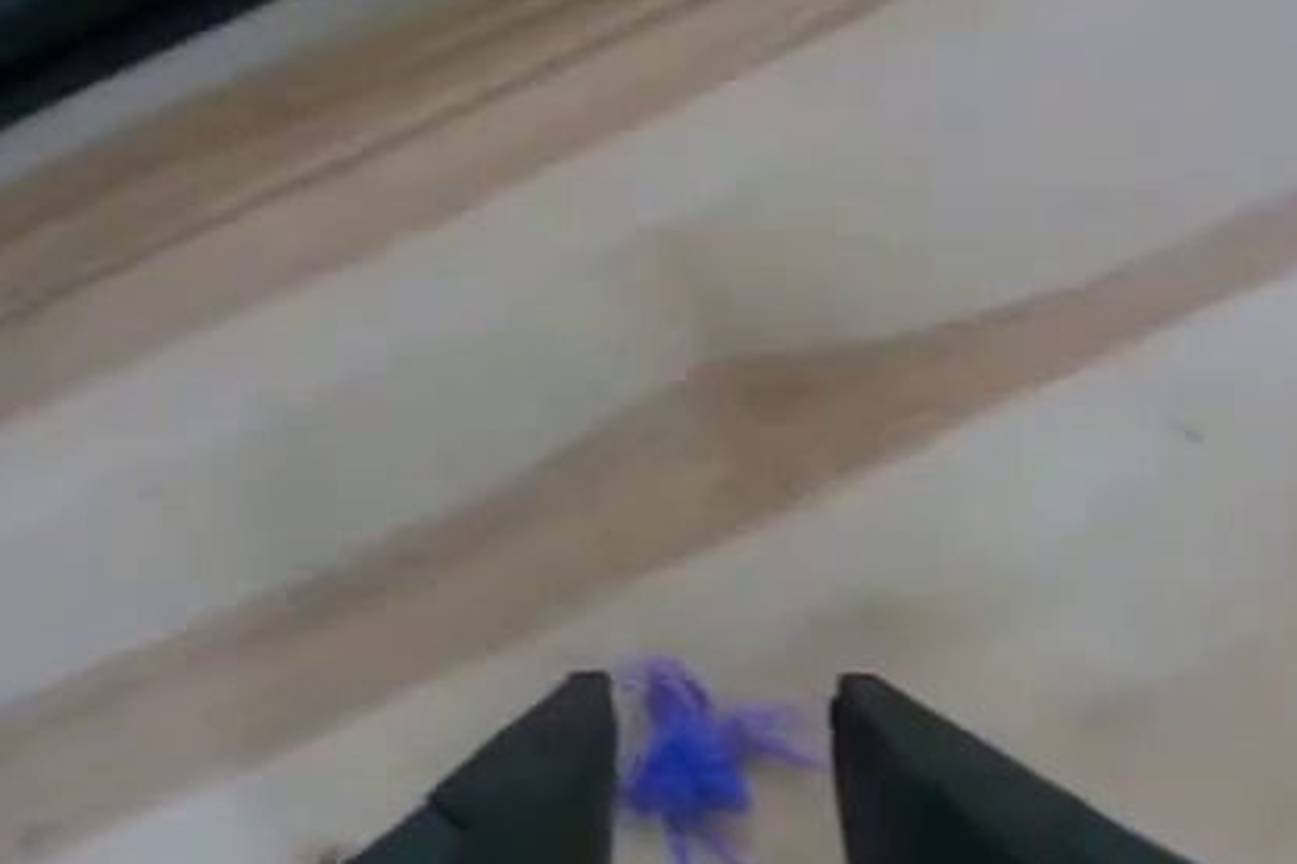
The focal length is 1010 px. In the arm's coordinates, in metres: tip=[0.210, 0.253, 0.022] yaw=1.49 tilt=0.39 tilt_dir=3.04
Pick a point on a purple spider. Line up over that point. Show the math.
Purple spider: at (693, 771)
Spot straight below the gripper: (715, 699)
Offset right in the picture ≈ -0.003 m
Offset up in the picture ≈ -0.010 m
Picture right, in the arm's axes = (cos(yaw), sin(yaw)) = (cos(1.49), sin(1.49)) = (0.081, 0.997)
Picture up, in the arm's axes = (-sin(yaw), cos(yaw)) = (-0.997, 0.081)
Move = offset right × picture right + offset up × picture up = -0.003 × (0.081, 0.997) + (-0.010) × (-0.997, 0.081) = (0.010, -0.004) m
Goal = tip + move = (0.210, 0.253) + (0.010, -0.004) = (0.220, 0.249) m
Distance to move = √(0.010² + (-0.004)²) = 0.011 m
Lined up already (within 0.02 m)? 0.011 < 0.02, so yes
